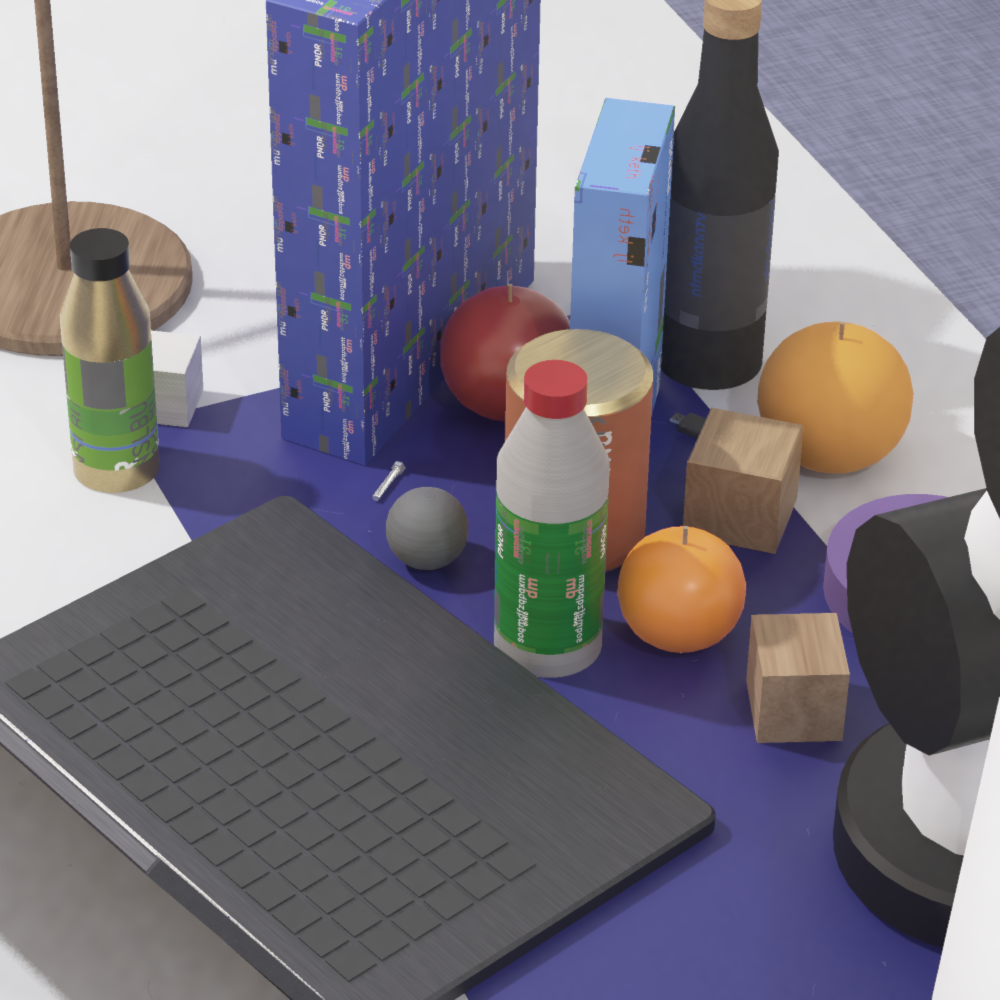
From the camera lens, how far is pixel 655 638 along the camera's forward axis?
1.552 m

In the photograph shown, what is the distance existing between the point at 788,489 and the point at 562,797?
250 millimetres

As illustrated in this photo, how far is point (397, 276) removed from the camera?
165.8cm

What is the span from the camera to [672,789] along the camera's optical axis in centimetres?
147.8

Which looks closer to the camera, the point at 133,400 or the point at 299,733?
the point at 299,733

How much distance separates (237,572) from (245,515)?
0.155ft

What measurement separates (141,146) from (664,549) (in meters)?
0.561

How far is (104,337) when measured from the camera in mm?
1611

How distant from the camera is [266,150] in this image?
6.394 feet

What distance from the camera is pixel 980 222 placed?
3.117 metres

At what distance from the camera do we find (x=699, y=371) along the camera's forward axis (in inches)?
68.76

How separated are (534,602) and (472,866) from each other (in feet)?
0.504

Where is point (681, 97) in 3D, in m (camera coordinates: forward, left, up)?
(2.007, -0.116, 0.257)

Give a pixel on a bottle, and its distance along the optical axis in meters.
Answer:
(108, 367), 1.622 meters

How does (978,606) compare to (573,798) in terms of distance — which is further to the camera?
(573,798)

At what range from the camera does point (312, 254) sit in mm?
1625

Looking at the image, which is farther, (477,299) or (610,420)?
(477,299)

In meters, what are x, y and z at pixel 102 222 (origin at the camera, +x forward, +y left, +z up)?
(1.856, 0.235, 0.164)
